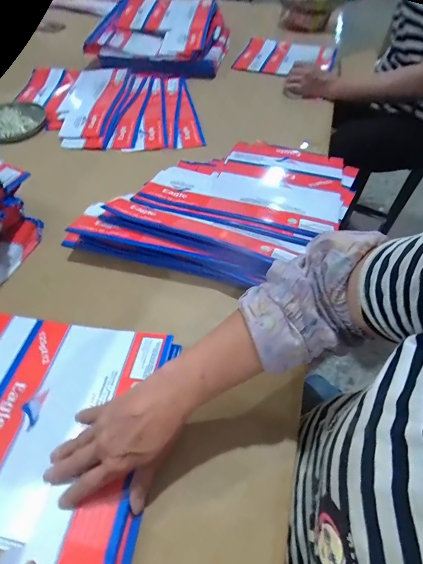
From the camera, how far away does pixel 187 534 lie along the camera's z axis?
1.103 feet

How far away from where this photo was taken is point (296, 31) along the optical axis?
4.273ft

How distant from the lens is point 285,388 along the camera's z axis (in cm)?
40.1

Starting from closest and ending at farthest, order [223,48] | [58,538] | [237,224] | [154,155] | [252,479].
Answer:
[58,538]
[252,479]
[237,224]
[154,155]
[223,48]

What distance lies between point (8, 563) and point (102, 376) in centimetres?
18.7

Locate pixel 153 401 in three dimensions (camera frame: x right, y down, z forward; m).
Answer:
(-0.055, 0.114, 0.310)

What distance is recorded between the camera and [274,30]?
1325mm

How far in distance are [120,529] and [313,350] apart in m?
0.255

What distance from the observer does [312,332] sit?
12.30 inches

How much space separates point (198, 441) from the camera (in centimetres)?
36.9

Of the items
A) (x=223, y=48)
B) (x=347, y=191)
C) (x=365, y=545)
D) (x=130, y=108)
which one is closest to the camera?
(x=365, y=545)

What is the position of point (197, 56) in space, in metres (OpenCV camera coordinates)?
(-0.040, -0.658, 0.947)

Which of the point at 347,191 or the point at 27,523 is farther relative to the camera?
the point at 347,191

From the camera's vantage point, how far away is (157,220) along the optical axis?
52.0cm

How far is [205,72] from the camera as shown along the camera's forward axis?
38.60 inches

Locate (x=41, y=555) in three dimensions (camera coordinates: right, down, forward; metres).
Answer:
(-0.160, 0.258, 0.307)

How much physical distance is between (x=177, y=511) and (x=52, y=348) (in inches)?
10.13

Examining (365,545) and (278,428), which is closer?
(365,545)

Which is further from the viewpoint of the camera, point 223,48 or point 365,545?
point 223,48

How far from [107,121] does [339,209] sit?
0.554 m

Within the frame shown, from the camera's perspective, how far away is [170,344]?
16.92 inches

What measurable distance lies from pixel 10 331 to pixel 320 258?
1.387 ft

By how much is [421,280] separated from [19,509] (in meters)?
0.423
